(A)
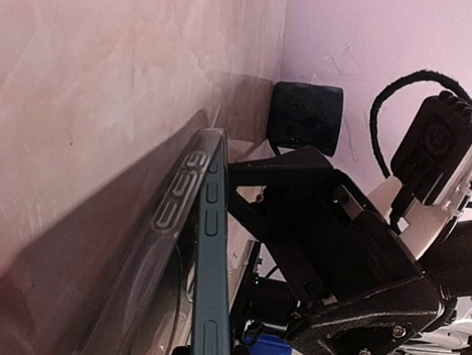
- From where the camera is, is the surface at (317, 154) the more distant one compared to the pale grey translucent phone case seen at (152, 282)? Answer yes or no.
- yes
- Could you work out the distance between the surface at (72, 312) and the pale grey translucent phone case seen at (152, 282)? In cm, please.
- 2.2 cm
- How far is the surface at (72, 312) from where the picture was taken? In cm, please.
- 6.9 cm
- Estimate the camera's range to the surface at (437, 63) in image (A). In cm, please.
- 50.4 cm
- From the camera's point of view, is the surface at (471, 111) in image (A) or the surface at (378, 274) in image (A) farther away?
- the surface at (378, 274) in image (A)
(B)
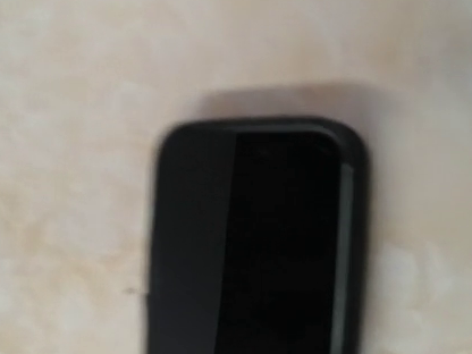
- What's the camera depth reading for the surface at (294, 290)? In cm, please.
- 16.3 cm
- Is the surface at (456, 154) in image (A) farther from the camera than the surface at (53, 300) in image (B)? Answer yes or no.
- no
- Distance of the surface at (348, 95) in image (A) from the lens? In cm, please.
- 56.1 cm
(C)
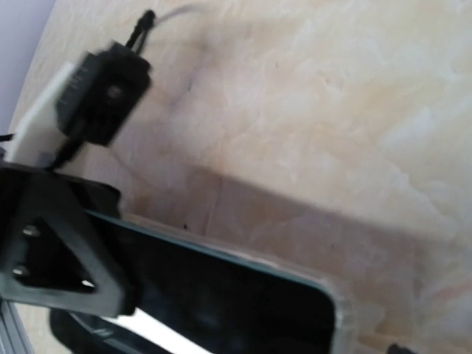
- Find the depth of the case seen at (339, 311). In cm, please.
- 10.1 cm
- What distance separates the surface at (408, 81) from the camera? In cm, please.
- 14.4 cm
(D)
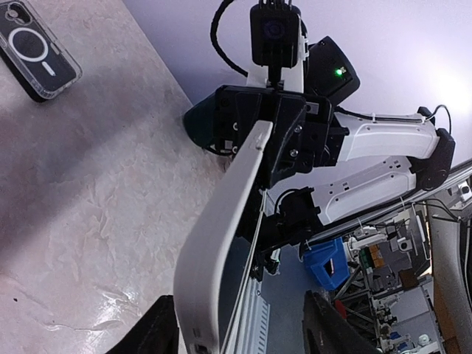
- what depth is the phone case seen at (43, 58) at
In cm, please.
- 21.4 cm
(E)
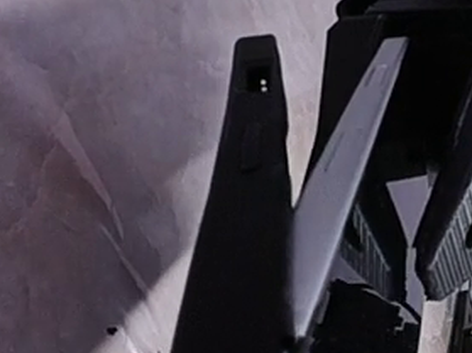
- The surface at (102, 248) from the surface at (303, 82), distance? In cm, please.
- 21.3 cm
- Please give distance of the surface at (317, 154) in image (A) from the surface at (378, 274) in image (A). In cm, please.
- 8.3 cm
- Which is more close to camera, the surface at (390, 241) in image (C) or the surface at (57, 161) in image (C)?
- the surface at (390, 241) in image (C)
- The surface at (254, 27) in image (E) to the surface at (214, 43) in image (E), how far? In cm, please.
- 5.3 cm
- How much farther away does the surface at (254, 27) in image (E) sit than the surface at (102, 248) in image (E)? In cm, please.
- 14.1 cm
